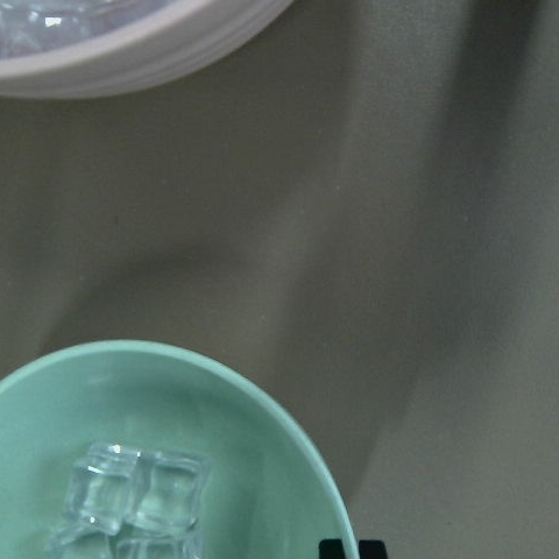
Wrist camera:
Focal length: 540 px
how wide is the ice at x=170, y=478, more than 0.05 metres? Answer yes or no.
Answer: no
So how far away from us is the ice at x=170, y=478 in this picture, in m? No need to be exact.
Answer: 0.18
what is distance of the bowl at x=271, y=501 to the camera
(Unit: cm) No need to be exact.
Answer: 19
